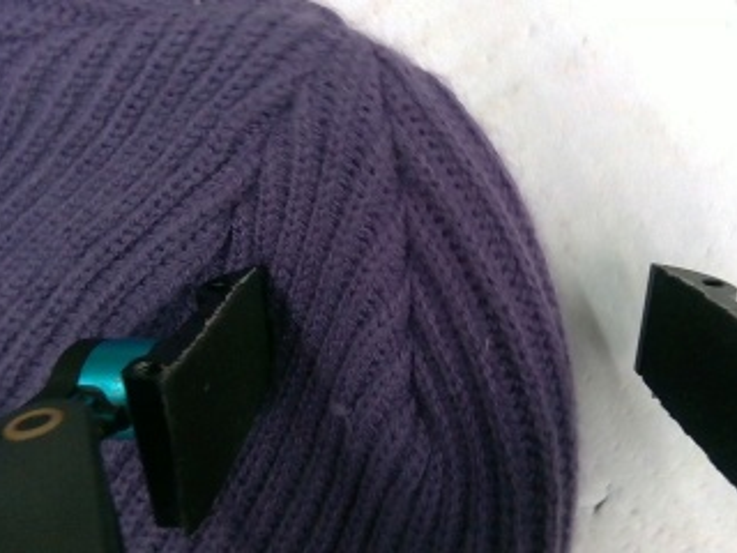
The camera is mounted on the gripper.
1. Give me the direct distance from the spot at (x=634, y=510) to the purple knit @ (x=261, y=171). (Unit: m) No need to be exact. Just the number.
0.10
